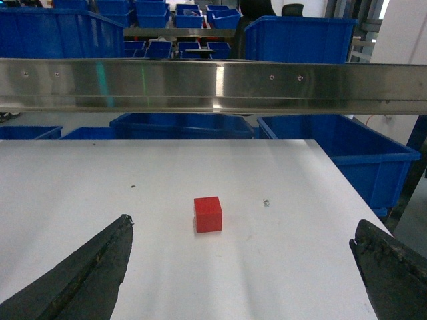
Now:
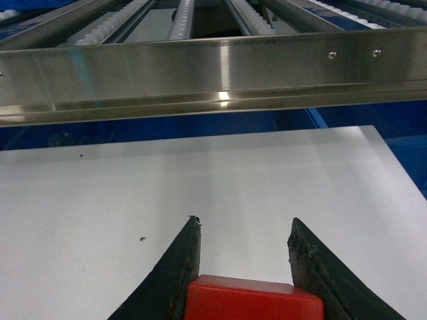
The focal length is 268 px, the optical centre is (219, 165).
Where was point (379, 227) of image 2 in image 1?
[307, 188]
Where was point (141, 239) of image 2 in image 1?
[132, 186]
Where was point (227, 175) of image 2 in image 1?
[202, 158]
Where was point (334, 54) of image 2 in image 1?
[272, 75]
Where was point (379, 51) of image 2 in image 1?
[301, 76]
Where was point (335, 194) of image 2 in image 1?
[279, 171]
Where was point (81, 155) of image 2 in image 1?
[94, 144]
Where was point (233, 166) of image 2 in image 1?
[206, 154]
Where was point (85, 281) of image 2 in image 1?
[87, 204]
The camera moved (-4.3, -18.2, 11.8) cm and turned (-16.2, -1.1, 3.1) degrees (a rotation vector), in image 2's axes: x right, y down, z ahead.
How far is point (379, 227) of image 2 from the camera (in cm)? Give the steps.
Same point in image 1: (307, 188)
Lens distortion: small
Corrected for the turn = (307, 188) rotated by (16.2, 1.1, -3.1) degrees = (314, 106)
Parallax in y = 106 − 227 = -121 px
Pixels from centre = 106 − 165 = -59 px
Depth = (focal length × move down − pixels from centre × move ahead) / parallax = (268 × (-18.2) − (-59) × 11.8) / (-121) = (-4877.6 − (-696.2)) / (-121) = -4181.4 / (-121) = 34.6 cm
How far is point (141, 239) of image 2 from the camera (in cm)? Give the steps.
Same point in image 1: (132, 186)
Lens distortion: small
Corrected for the turn = (132, 186) rotated by (16.2, 1.1, -3.1) degrees = (136, 114)
Parallax in y = 114 − 239 = -125 px
Pixels from centre = 114 − 165 = -51 px
Depth = (focal length × move down − pixels from centre × move ahead) / parallax = (268 × (-18.2) − (-51) × 11.8) / (-125) = (-4877.6 − (-601.8)) / (-125) = -4275.8 / (-125) = 34.2 cm
